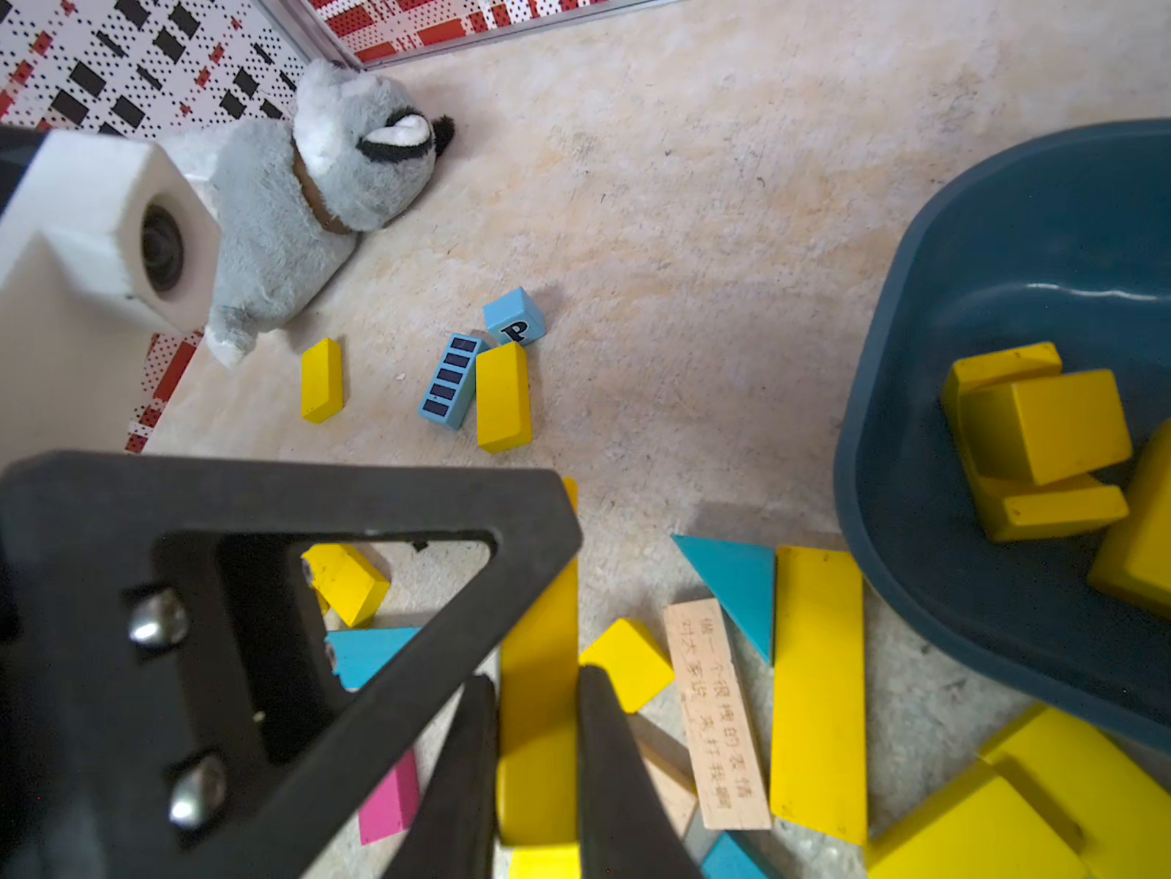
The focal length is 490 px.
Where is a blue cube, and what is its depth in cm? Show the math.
Location: (515, 321)
Edges: (501, 298), (527, 344)
Span in the image = √((527 − 501)² + (344 − 298)²) = 53 px
Physical span ≈ 3.1 cm
Distance = focal length × physical span / span in the image = 490 × 3.1 / 53 = 28.7 cm
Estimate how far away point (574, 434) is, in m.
0.284
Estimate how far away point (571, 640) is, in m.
0.088
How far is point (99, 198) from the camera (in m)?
0.093
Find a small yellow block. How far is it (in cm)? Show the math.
Location: (506, 413)
Edges: (499, 347), (505, 449)
Span in the image = √((505 − 499)² + (449 − 347)²) = 102 px
Physical span ≈ 6.3 cm
Distance = focal length × physical span / span in the image = 490 × 6.3 / 102 = 30.3 cm
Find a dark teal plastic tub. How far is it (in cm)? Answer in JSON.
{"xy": [1071, 245], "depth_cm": 18.2}
